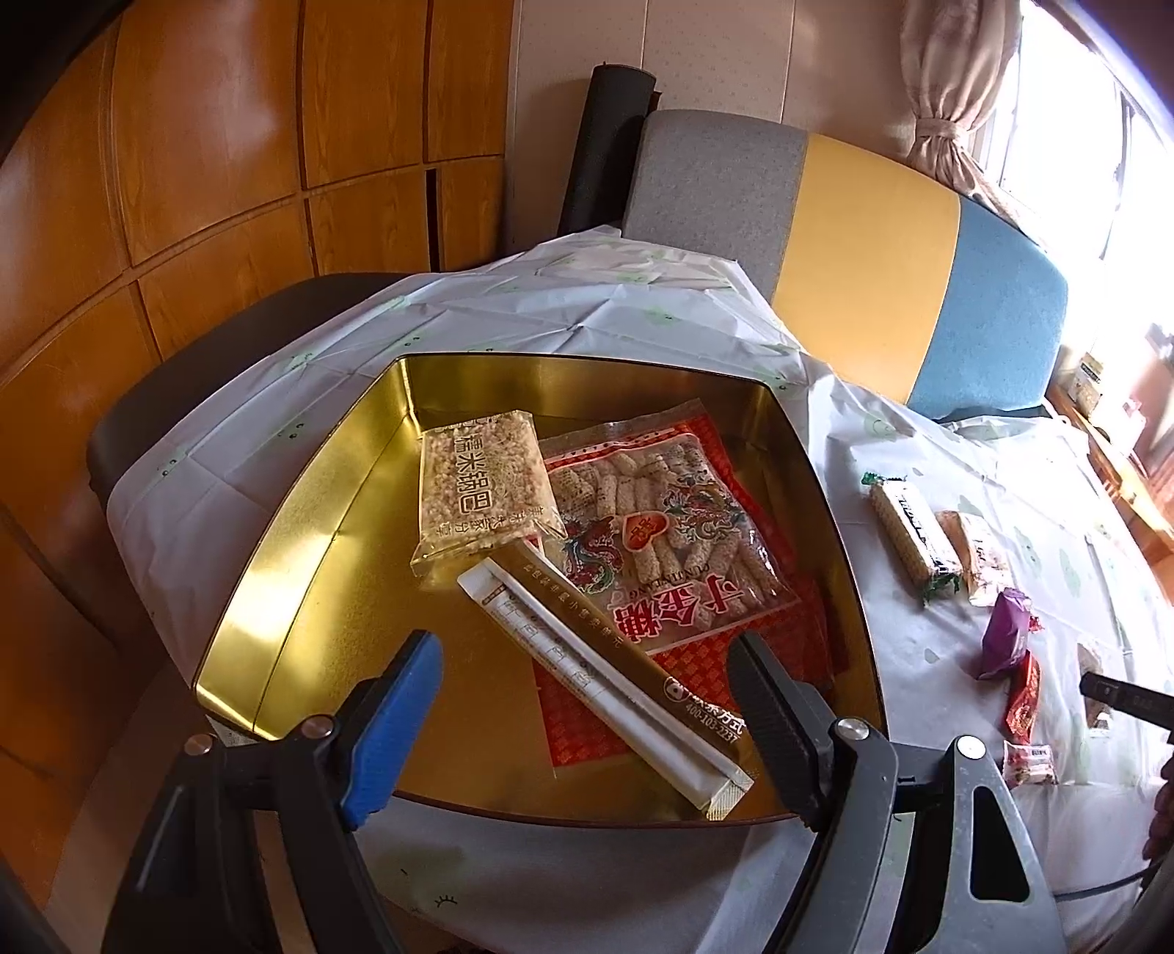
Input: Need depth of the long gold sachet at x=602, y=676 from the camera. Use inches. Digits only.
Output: 7.1
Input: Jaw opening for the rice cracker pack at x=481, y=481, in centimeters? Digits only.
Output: 7.6
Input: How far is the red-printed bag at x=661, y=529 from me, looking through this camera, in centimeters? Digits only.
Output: 23.5
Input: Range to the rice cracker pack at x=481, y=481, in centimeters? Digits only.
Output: 25.4
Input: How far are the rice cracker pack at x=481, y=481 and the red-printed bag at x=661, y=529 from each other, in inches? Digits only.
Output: 4.1
